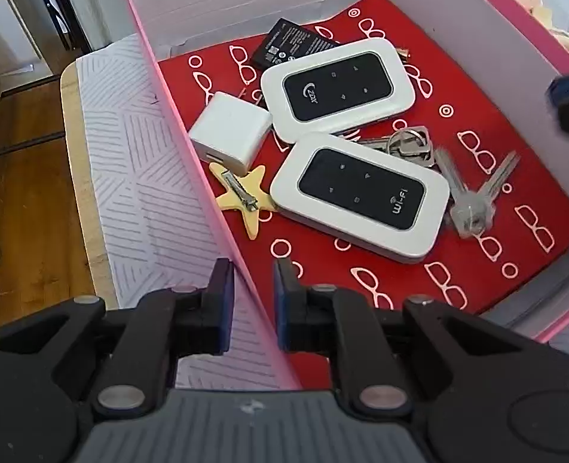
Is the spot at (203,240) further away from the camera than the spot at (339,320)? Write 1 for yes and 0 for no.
1
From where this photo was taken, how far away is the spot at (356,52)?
roughly 285 mm
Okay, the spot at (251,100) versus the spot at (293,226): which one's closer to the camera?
the spot at (293,226)
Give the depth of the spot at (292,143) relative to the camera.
roughly 275 mm
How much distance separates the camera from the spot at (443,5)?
roughly 271 mm
